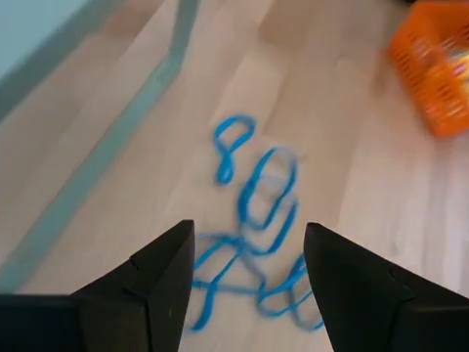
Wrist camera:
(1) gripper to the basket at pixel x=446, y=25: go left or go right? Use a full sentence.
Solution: The side of the gripper that the basket at pixel x=446, y=25 is on is the right.
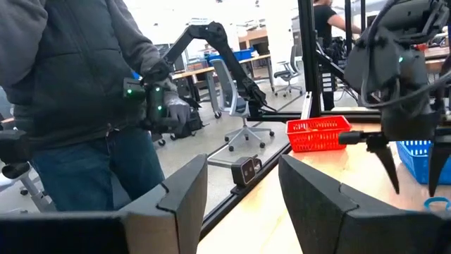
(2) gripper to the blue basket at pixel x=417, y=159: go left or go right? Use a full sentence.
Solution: The side of the gripper that the blue basket at pixel x=417, y=159 is on is the right.
